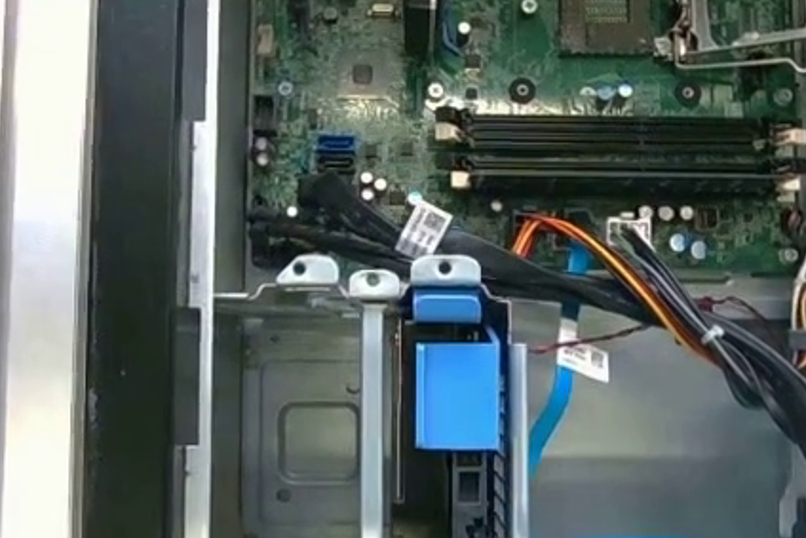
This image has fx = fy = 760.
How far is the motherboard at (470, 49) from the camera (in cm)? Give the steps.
Actual size ~ 23.2 cm
Opposite edges: (255, 49), (780, 49)
Size in pixels = 780 - 255 = 525 px
Distance = focal length * actual size / size in pixels = 760 * 23.2 / 525 = 33.6 cm
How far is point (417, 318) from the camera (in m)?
0.18
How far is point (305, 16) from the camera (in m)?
0.33
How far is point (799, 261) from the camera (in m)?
0.33
